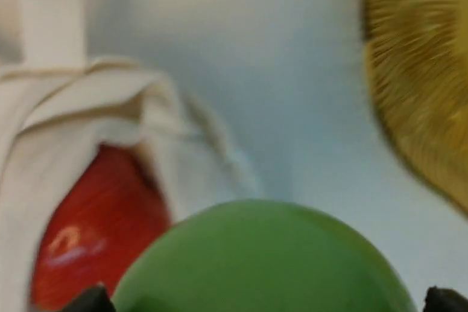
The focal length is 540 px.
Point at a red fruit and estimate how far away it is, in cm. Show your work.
Location: (108, 222)
Edge pixels: (48, 310), (144, 173)
Apparent size = √((144 - 48)² + (310 - 173)²) = 167 px
Physical size ≈ 7.2 cm
Distance from the camera = focal length · physical size / apparent size = 540 · 7.2 / 167 = 23.3 cm
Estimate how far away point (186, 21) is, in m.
0.288
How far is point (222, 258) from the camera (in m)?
0.109
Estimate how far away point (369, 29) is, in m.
0.304
